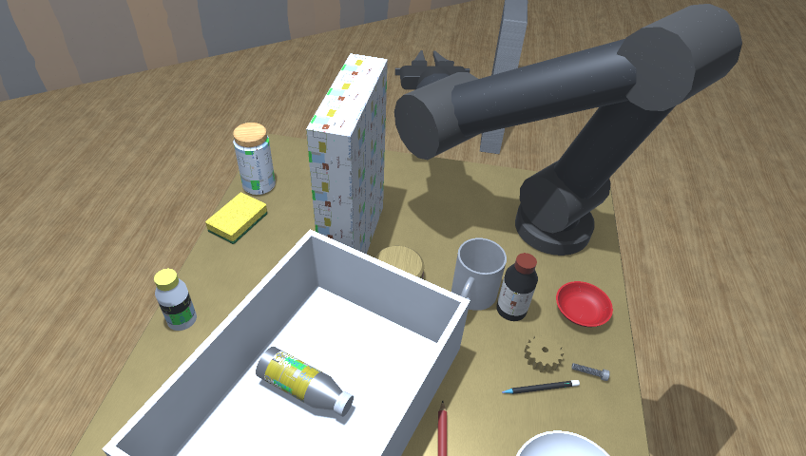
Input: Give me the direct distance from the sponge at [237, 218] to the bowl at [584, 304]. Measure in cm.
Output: ~60.1 centimeters
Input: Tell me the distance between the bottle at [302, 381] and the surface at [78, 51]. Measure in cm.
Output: ~283.9 centimeters
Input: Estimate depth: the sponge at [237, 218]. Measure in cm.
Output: ~97.8 centimeters
